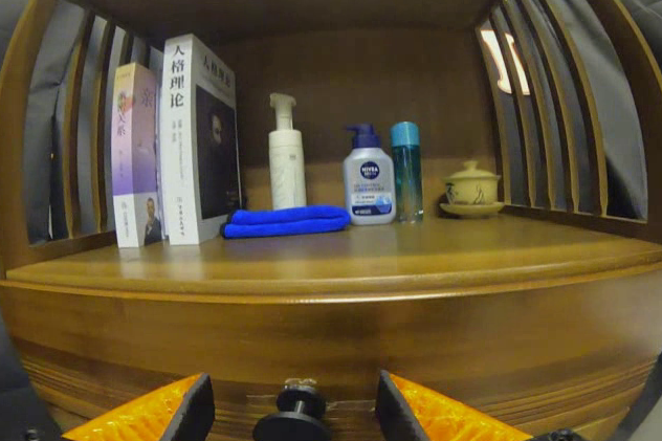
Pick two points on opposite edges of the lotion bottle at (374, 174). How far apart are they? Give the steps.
Real size ≈ 6.0 cm
Opposite edges: (344, 176), (394, 173)
Apparent size = √((394 − 344)² + (176 − 173)²) = 50 px
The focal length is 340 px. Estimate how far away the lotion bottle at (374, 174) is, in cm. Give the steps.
Distance = focal length × real size ÷ apparent size = 340 × 6.0 ÷ 50 = 40.8 cm
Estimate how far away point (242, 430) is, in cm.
17.8
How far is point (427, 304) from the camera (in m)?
0.15
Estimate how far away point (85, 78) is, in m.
0.30
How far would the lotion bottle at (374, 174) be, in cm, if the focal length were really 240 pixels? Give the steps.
Distance = focal length × real size ÷ apparent size = 240 × 6.0 ÷ 50 = 28.8 cm
